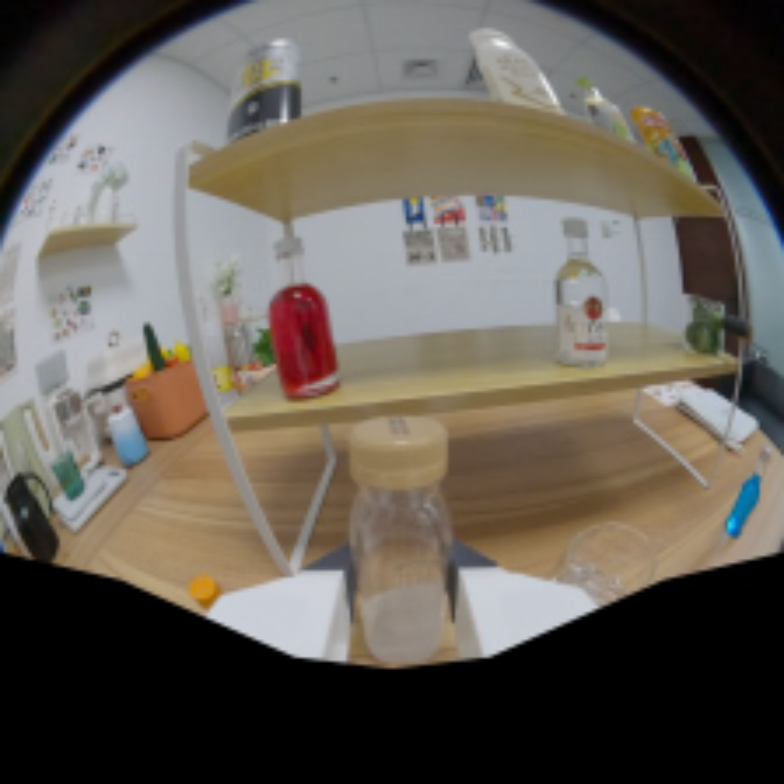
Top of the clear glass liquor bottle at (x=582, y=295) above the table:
25.1cm.
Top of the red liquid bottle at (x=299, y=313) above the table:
25.2cm.
